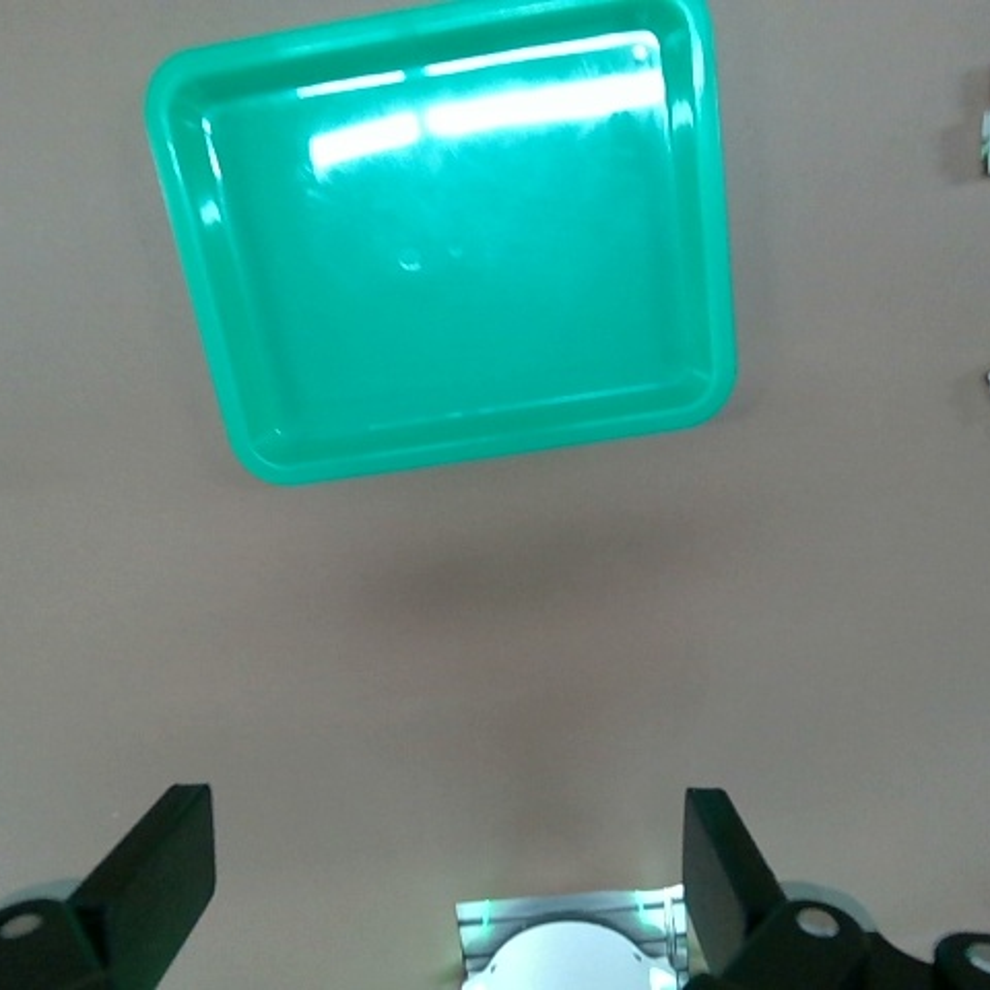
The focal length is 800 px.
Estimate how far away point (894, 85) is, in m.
0.476
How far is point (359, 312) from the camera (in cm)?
52.2
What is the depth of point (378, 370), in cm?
53.4
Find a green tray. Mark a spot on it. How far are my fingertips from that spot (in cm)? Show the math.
Where the fingertips would meet: pixel (451, 806), depth ≈ 16.4 cm
Green tray: pixel (450, 227), depth ≈ 50.4 cm
Ahead = object depth − fingertip depth = 50.4 − 16.4 = 34.0 cm
Right of the fingertips ≈ -2.2 cm
Down from the fingertips ≈ -23.7 cm
Distance = √(ahead² + right² + down²) = √(34.0² + (-2.2)² + (-23.7)²) = 41.5 cm
